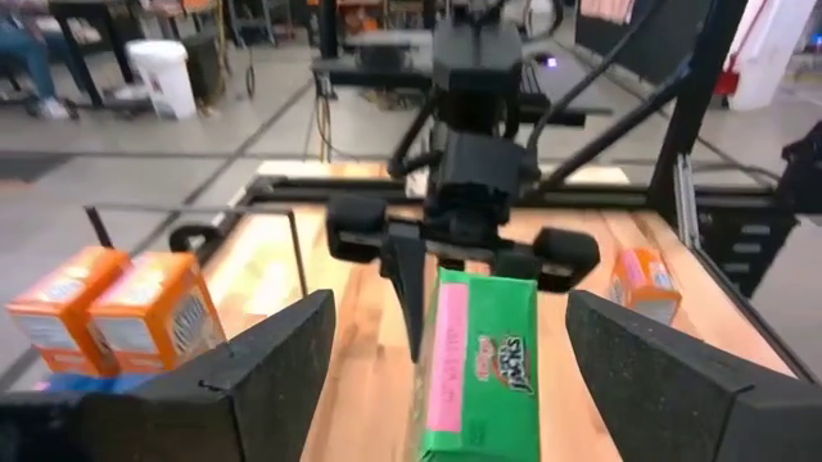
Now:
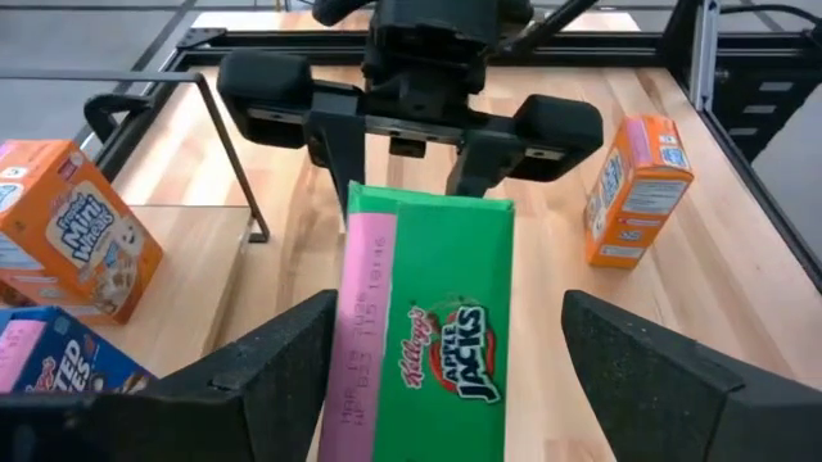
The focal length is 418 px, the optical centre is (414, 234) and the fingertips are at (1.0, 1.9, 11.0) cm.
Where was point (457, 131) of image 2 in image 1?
[490, 253]
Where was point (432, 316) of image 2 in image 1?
[492, 341]
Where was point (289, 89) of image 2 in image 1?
[375, 221]
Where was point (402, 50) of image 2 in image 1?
[453, 198]
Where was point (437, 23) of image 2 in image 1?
[480, 181]
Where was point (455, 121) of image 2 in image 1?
[490, 244]
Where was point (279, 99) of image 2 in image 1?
[367, 228]
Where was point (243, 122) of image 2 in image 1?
[335, 244]
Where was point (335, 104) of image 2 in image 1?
[404, 231]
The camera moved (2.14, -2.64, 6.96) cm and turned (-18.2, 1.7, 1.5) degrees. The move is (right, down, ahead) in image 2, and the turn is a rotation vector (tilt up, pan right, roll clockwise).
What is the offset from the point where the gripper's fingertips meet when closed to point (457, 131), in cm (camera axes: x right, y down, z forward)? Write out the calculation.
Match in image 1: (490, 253)
Lens distortion: small
Corrected for the turn = (490, 253) rotated by (18.2, -1.7, -1.5) degrees = (478, 116)
Parallax in x = 478 - 457 = 21 px
Pixels from centre = 478 - 414 = 64 px
Depth = (focal length × move right - pixels from centre × move ahead) / parallax = (418 × 2.14 - 64 × 6.96) / 21 = (894.52 - 445.44) / 21 = 449.08 / 21 = 21.4 cm
Right of the camera = (x - centre x) × depth / focal length = (457 - 414) × 21.4 / 418 = 2.2 cm
Down from the camera = (y - centre y) × depth / focal length = (131 - 234) × 21.4 / 418 = -5.3 cm
From the fingertips = (right, down, depth) - fingertips = (2.2, -5.3, 21.4) - (1.0, 1.9, 11.0) = (1.2, -7.2, 10.4) cm
If I closed now, would that point be between the fingertips? no
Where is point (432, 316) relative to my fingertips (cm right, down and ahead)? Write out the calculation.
Match in image 1: (492, 341)
Lens distortion: small
Corrected for the turn = (492, 341) rotated by (18.2, -1.7, -1.5) degrees = (478, 204)
Parallax in y = 204 - 316 = -112 px
Pixels from centre = 204 - 234 = -30 px
Depth = (focal length × move down - pixels from centre × move ahead) / parallax = (418 × (-2.64) - (-30) × 6.96) / (-112) = (-1103.52 - (-208.8)) / (-112) = -894.72 / (-112) = 8.0 cm
Right of the camera = (x - centre x) × depth / focal length = (432 - 414) × 8.0 / 418 = 0.3 cm
Down from the camera = (y - centre y) × depth / focal length = (316 - 234) × 8.0 / 418 = 1.6 cm
From the fingertips = (right, down, depth) - fingertips = (0.3, 1.6, 8.0) - (1.0, 1.9, 11.0) = (-0.7, -0.3, -3.0) cm
If I closed now, would that point be between the fingertips? maybe
